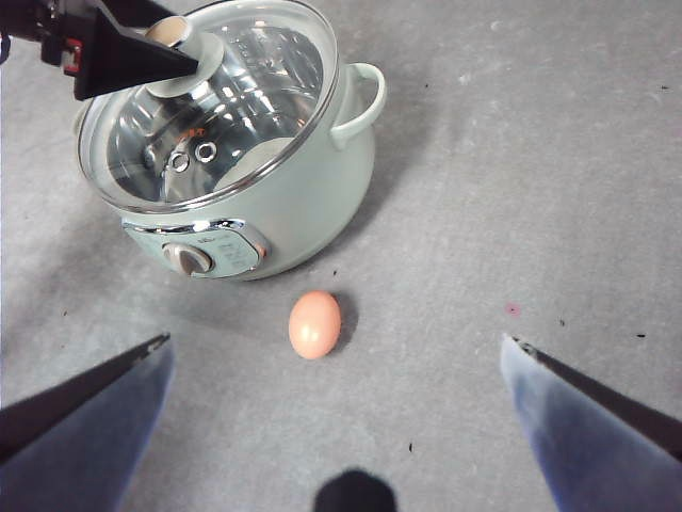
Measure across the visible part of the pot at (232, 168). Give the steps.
True span ≈ 22.9 cm
Opposite edges: (139, 242), (334, 36)
Apparent span = √((334 − 139)² + (242 − 36)²) = 284 px
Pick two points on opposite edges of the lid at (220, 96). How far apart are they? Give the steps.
True span ≈ 23.6 cm
Opposite edges: (79, 153), (336, 51)
Apparent span = √((336 − 79)² + (153 − 51)²) = 277 px
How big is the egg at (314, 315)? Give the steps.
True span ≈ 5.7 cm
Opposite edges: (314, 290), (314, 358)
Apparent span = 358 − 290 = 68 px
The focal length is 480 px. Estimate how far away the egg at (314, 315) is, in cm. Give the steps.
Distance from the camera = focal length × true span ÷ apparent span = 480 × 5.7 ÷ 68 = 40.2 cm
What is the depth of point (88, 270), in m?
0.53
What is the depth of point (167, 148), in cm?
46.6
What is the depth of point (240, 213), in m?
0.36
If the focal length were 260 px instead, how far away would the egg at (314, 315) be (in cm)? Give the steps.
Distance from the camera = focal length × true span ÷ apparent span = 260 × 5.7 ÷ 68 = 21.8 cm
